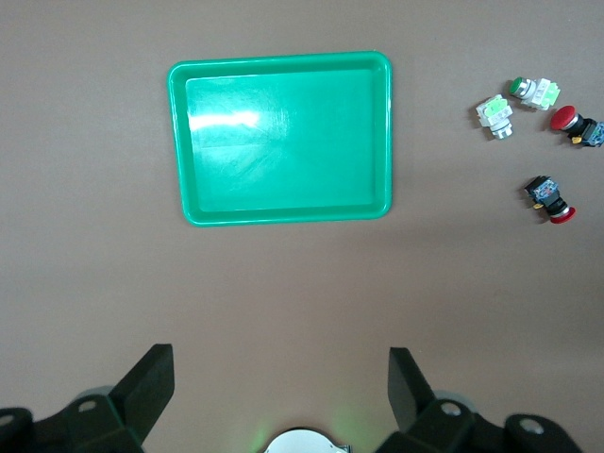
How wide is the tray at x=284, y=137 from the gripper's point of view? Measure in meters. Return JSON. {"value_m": 0.339}
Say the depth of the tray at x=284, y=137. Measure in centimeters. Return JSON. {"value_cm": 58.7}
